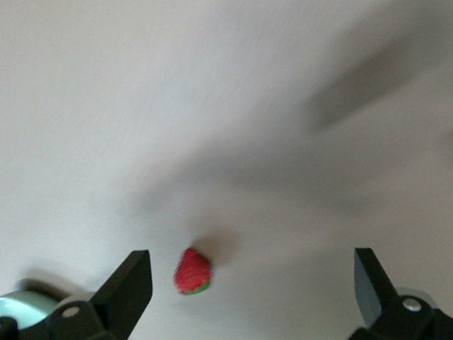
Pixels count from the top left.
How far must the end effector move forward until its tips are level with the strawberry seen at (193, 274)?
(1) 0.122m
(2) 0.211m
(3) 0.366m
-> (1)
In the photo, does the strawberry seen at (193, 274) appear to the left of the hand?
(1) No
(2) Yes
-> (2)
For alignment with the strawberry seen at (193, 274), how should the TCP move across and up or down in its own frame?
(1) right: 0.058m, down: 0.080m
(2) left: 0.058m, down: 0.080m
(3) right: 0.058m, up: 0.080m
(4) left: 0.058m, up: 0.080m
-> (2)
